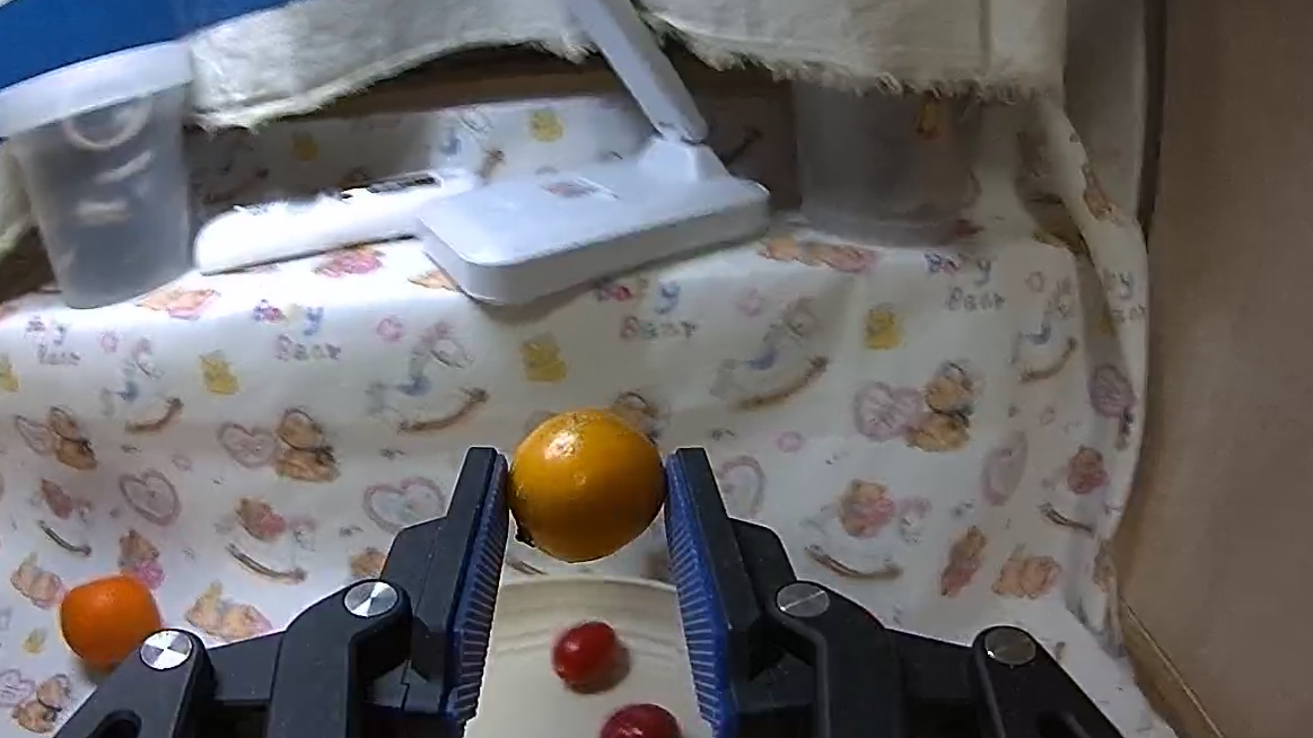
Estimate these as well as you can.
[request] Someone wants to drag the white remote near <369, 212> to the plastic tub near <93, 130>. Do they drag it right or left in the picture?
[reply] left
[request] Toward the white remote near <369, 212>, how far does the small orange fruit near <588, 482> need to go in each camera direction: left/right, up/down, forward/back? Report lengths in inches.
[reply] left by 3.8 inches, up by 2.6 inches, forward by 7.1 inches
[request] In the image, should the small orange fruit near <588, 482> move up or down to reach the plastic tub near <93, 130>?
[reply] up
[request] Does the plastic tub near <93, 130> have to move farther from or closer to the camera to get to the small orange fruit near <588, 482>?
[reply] closer
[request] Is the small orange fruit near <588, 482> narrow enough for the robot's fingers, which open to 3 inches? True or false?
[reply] true
